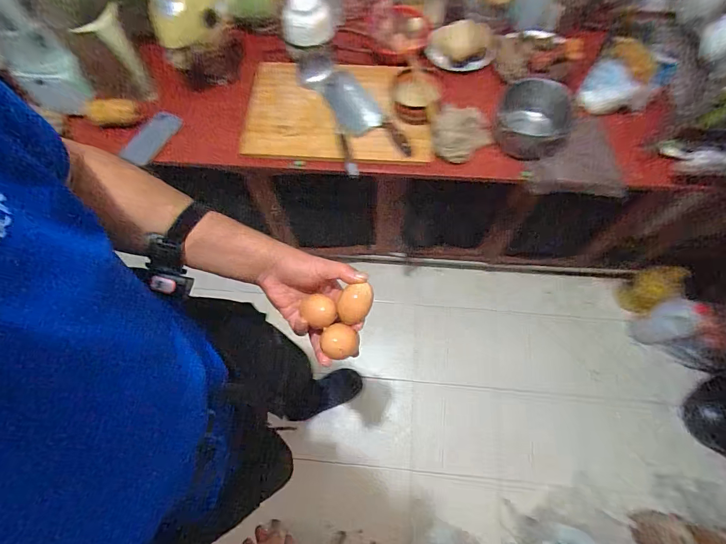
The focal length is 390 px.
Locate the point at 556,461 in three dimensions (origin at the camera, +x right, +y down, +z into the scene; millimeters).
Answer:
(676, 664, 1349)

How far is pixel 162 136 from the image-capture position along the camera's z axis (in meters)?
1.010

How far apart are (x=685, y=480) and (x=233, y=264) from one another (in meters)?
1.642

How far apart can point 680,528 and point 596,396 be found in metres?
0.449

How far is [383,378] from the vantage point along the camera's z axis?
1.468 m

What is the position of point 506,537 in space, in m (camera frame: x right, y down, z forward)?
(0.464, 0.861, 1.250)

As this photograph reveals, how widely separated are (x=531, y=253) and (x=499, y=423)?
2.091 feet

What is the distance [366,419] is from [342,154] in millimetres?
971

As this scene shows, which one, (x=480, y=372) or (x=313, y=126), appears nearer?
(x=313, y=126)

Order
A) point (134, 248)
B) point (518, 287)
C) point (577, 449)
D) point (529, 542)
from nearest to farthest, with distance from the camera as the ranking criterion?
point (134, 248)
point (529, 542)
point (577, 449)
point (518, 287)

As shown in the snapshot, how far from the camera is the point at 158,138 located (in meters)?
1.013

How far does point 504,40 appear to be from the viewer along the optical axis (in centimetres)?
102.5

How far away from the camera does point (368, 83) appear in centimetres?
103.4

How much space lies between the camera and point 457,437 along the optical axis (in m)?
1.405

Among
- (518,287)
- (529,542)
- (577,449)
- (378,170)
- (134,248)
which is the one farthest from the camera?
(518,287)

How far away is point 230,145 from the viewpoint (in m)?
0.980

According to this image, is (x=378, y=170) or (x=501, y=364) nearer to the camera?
(x=378, y=170)

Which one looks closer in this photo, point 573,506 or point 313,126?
point 313,126

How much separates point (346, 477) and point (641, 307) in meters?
1.264

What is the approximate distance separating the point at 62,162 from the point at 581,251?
4.700 ft

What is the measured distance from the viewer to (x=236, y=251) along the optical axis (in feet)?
1.569

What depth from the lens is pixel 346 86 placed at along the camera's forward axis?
3.352 feet

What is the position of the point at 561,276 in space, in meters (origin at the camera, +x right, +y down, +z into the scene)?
(0.828, 0.020, 1.603)
